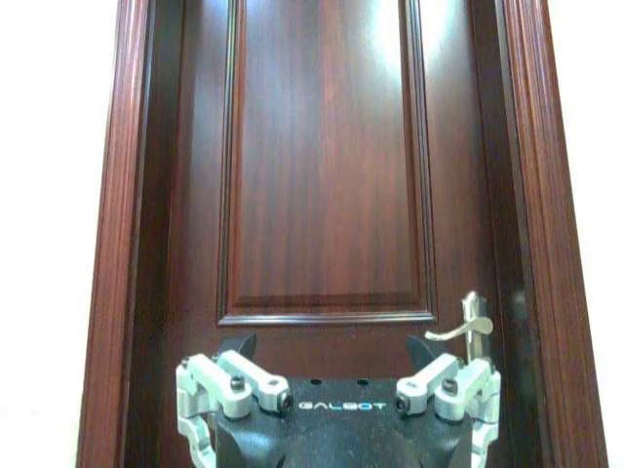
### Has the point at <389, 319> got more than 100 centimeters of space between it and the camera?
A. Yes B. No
B.

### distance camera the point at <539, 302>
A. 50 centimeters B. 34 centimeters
A.

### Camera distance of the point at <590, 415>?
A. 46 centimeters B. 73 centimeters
A.

